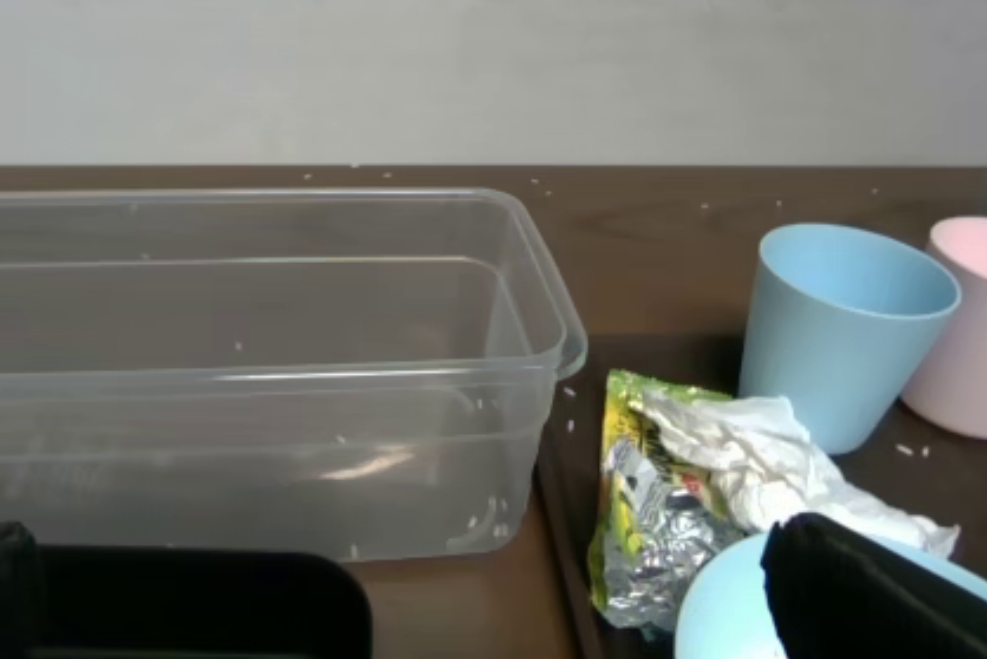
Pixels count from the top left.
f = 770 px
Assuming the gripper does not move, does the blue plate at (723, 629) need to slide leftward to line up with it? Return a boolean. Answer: true
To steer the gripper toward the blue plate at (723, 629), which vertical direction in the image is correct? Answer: down
